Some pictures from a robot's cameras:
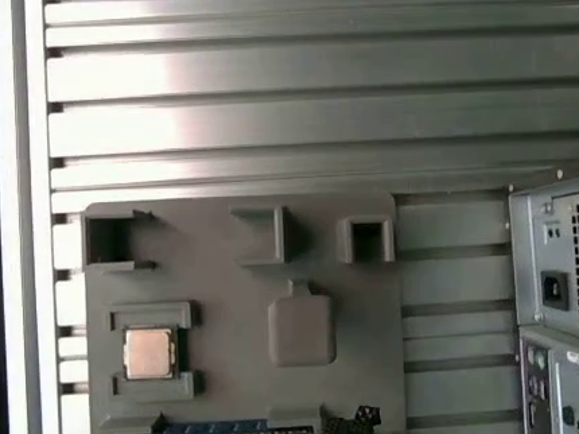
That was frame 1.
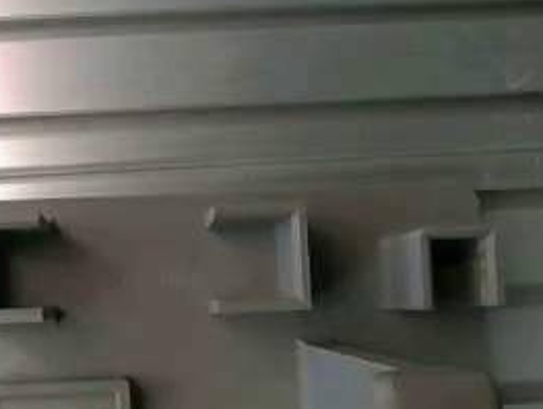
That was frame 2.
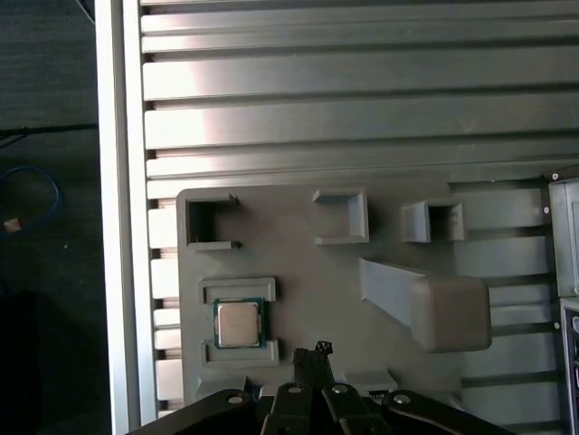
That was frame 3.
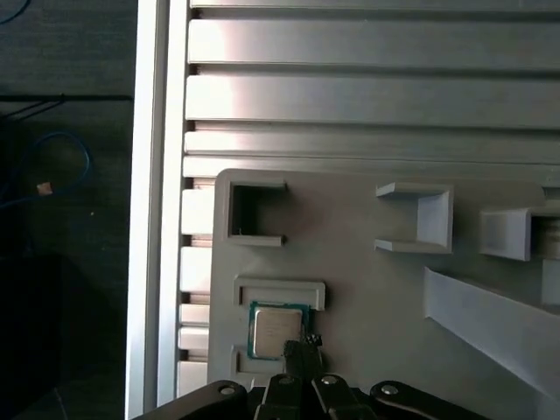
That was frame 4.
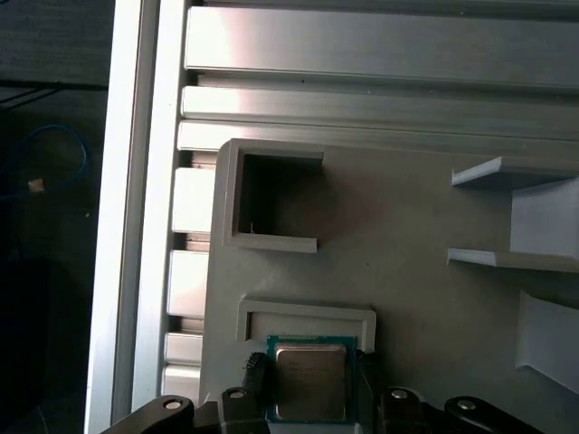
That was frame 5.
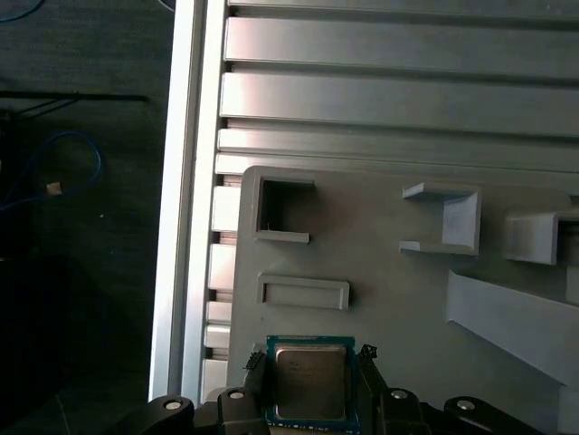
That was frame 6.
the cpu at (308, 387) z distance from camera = 149 millimetres.
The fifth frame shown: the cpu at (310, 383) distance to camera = 148 millimetres.
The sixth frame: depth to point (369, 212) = 239 millimetres.
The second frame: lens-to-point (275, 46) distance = 344 millimetres.
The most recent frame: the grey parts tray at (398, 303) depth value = 237 millimetres.
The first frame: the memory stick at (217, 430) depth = 356 millimetres.
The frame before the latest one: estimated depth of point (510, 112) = 169 millimetres.
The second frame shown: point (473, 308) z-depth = 338 millimetres.
